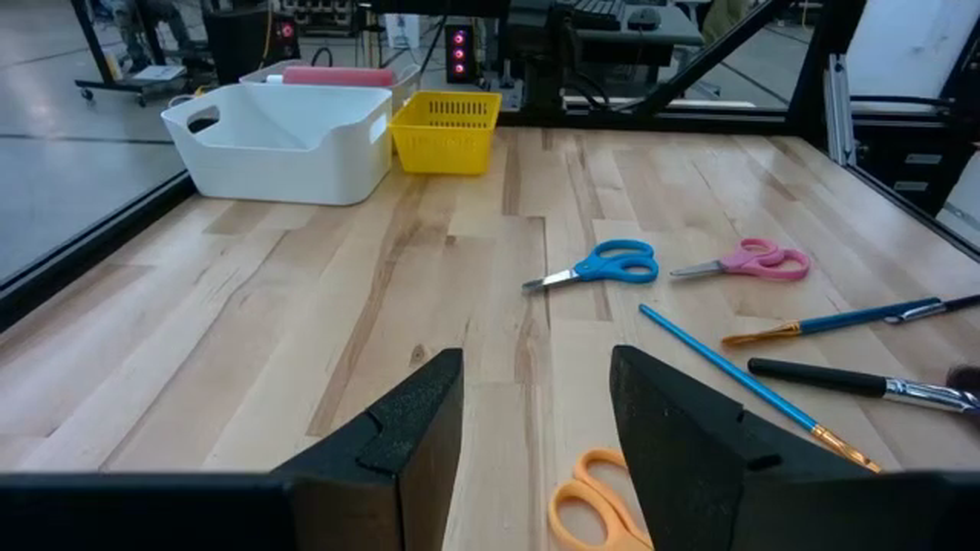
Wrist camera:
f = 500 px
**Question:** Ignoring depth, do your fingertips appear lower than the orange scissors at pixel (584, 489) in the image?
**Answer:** no

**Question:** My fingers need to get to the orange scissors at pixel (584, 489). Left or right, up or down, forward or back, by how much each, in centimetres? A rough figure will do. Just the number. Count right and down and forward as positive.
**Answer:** [3, 12, 9]

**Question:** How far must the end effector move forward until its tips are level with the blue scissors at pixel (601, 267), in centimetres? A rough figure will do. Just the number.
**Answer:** 28

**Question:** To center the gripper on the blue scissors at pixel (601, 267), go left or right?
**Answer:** right

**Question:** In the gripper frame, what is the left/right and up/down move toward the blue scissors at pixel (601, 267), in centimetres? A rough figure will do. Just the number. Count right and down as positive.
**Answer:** [7, 7]

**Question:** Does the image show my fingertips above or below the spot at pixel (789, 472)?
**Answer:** above

